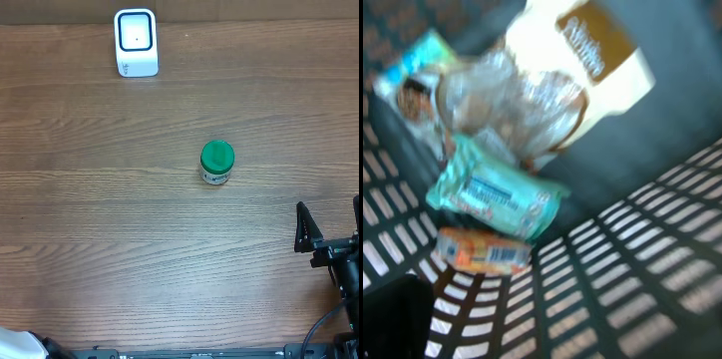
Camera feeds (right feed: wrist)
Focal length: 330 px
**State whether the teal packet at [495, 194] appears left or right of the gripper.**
Left.

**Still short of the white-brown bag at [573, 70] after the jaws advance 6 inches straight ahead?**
Yes.

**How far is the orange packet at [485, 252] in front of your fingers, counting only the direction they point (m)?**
0.167 meters.

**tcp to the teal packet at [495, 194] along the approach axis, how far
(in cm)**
20.0 centimeters.

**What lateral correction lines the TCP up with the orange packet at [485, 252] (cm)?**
Left: 8.2 centimeters.

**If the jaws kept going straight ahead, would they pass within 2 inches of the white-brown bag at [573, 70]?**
Yes.

